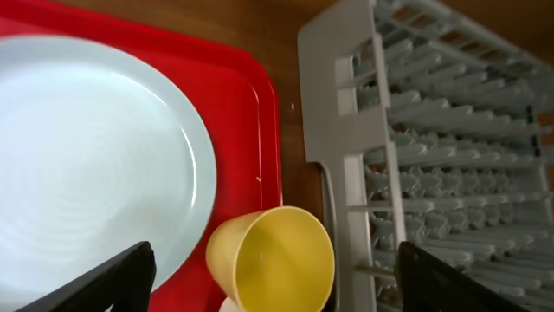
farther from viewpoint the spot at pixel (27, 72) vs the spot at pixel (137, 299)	The spot at pixel (27, 72).
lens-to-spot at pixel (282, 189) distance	26 cm.
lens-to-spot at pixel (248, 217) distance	19 cm.
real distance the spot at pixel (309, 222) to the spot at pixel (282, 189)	7 cm.
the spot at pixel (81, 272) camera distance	19 cm.
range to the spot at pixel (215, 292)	23 cm.
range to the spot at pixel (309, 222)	20 cm.
